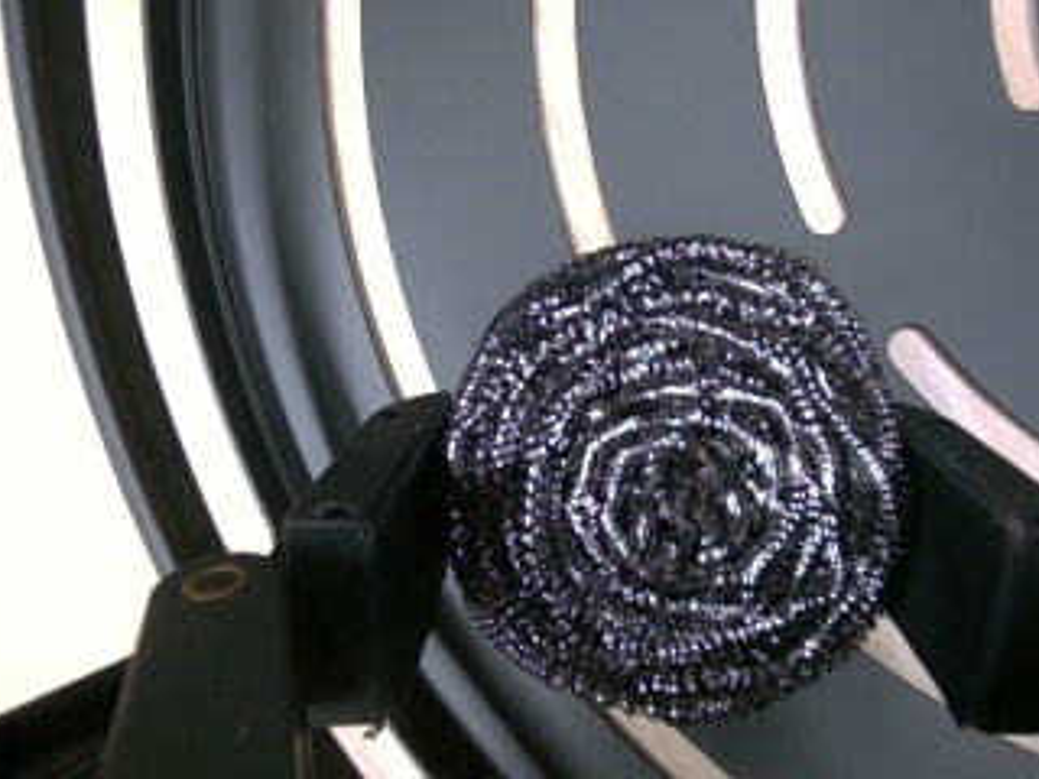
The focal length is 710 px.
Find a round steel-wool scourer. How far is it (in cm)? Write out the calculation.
Pixel: (676, 459)
Endpoints: (662, 242), (690, 722)
Span in the image = √((690 − 662)² + (722 − 242)²) = 481 px
True span ≈ 5.0 cm
Distance from the camera = focal length × true span ÷ span in the image = 710 × 5.0 ÷ 481 = 7.4 cm
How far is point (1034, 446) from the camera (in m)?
0.123
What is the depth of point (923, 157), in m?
0.125
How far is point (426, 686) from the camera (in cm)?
12.9
